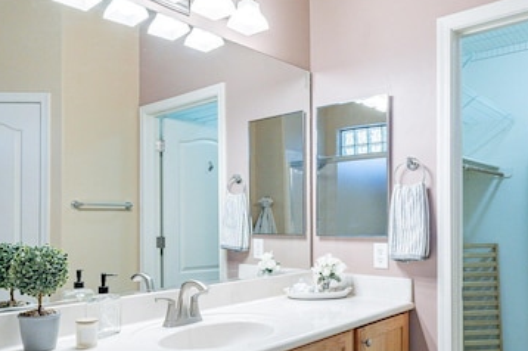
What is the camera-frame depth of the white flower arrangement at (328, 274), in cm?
222.3
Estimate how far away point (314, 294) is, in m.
2.201
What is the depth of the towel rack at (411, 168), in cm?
210.5
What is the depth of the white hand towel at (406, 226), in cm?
206.1
